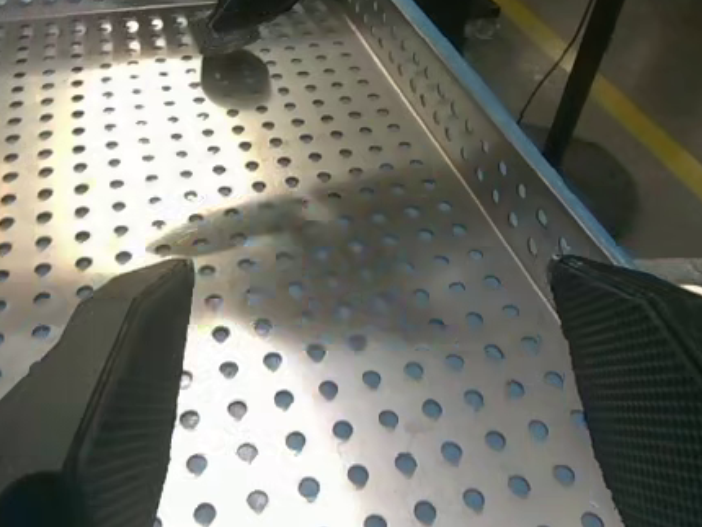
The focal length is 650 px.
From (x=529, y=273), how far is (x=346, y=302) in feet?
0.24

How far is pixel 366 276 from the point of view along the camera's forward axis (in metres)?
0.24

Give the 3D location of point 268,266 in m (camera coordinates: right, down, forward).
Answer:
(-0.031, 0.001, 0.242)

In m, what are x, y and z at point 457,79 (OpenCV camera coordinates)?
(0.048, -0.084, 0.288)

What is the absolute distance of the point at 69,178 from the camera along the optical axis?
0.27 meters

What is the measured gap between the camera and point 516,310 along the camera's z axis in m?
0.24

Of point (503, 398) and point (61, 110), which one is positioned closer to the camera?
point (503, 398)

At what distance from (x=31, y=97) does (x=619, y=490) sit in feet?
1.02

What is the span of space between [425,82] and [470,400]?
16.6 cm

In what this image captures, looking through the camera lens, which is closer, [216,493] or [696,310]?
[696,310]

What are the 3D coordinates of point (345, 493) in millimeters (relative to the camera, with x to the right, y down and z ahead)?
(-2, 65, 185)

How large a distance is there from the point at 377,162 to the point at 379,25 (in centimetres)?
10.6

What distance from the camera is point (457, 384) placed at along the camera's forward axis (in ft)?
0.70

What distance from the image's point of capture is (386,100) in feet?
1.08

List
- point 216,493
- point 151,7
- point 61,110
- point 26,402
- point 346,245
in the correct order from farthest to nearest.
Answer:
point 151,7
point 61,110
point 346,245
point 216,493
point 26,402

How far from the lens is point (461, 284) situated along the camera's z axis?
24.5 cm

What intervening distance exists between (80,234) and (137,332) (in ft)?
0.63

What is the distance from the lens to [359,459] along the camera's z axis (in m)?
0.19

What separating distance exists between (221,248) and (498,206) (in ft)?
0.37

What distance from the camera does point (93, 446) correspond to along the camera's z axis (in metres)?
0.06

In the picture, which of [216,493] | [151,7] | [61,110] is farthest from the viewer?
[151,7]

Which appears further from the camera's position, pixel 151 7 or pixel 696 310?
pixel 151 7

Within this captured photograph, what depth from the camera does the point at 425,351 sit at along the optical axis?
0.22 meters
